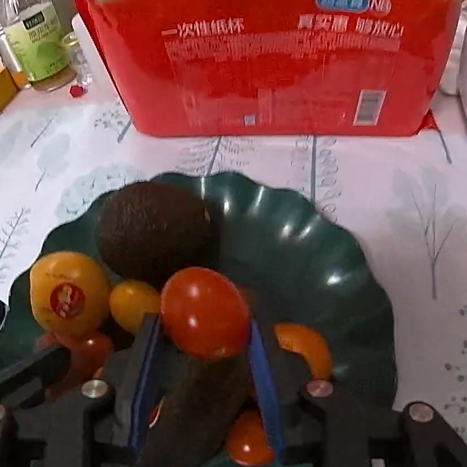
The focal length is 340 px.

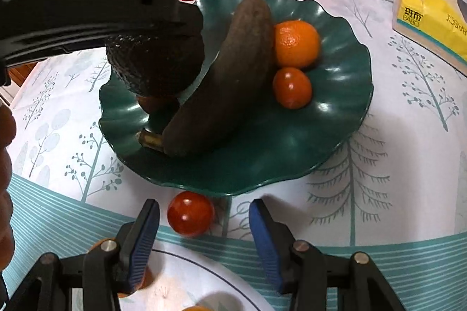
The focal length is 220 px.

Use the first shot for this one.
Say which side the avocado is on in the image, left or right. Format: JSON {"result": "left"}
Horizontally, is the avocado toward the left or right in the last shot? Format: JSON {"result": "left"}
